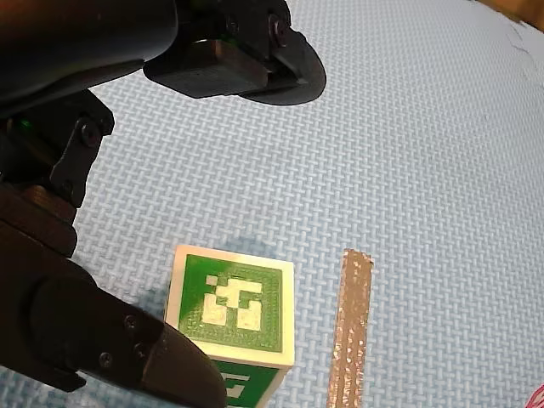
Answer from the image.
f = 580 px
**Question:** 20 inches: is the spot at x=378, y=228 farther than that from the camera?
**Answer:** nope

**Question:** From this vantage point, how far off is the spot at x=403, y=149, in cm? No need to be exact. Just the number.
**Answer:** 26

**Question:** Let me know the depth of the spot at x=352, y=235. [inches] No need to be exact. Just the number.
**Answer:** 9

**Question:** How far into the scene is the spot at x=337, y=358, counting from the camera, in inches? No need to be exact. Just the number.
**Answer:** 7

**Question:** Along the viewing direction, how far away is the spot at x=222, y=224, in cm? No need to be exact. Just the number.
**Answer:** 21

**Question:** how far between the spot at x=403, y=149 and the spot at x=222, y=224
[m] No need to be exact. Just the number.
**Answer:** 0.11

